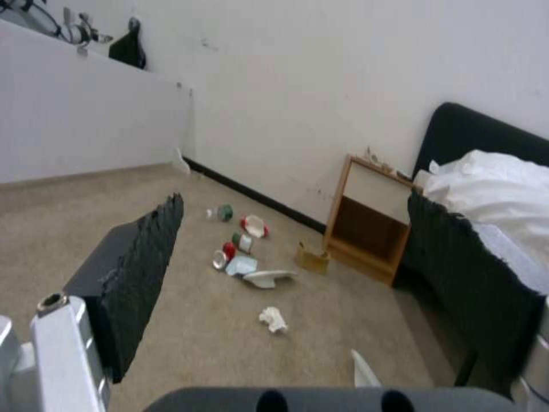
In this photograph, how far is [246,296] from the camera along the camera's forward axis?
97.8 cm

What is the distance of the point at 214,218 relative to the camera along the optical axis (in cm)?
143.8

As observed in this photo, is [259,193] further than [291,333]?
Yes

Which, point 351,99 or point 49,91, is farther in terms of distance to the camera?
point 351,99

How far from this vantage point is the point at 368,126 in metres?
1.745

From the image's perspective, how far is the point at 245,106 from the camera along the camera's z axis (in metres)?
1.885

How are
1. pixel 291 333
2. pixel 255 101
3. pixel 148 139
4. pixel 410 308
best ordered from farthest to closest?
pixel 255 101, pixel 148 139, pixel 410 308, pixel 291 333

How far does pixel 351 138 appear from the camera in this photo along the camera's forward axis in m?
1.774

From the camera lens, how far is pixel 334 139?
70.75 inches

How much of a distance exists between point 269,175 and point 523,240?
1384mm

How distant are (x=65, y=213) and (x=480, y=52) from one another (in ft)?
6.931

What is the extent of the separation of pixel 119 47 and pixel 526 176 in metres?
2.425

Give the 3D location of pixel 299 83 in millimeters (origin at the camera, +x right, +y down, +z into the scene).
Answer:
(155, -602, 1796)

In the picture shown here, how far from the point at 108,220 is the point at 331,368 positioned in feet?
2.944

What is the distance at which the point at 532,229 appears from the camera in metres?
0.719

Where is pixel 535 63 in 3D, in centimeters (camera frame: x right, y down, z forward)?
(142.9, -59.4, 152.2)

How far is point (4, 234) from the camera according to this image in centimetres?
79.4
